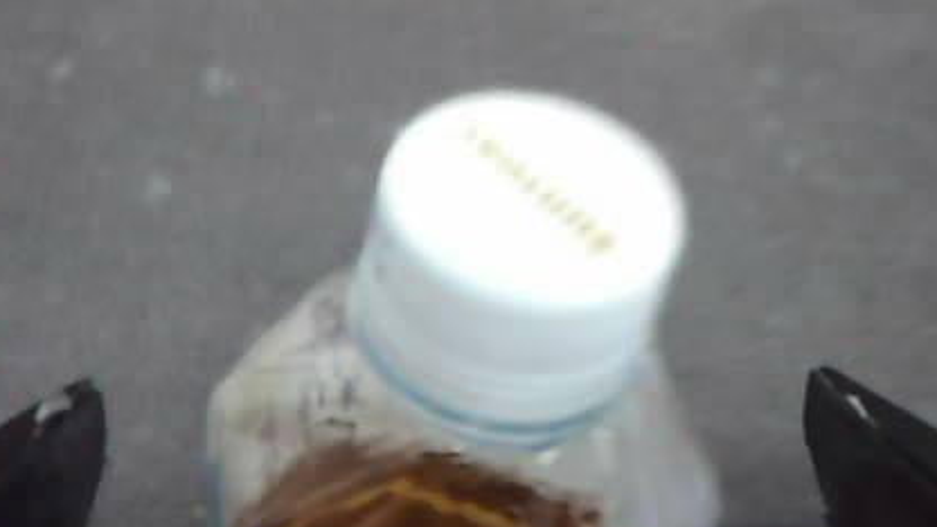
**How far off are the gripper fingertips from the bottle (inches)? A rough figure will do.**
Approx. 1 in.

**Estimate how far from the lens the white cap is. In inches, please. A rough figure will do.**
Approx. 4 in.

**Going by the picture from the wrist, should the gripper shift up or shift down to point at the white cap?**
Up.

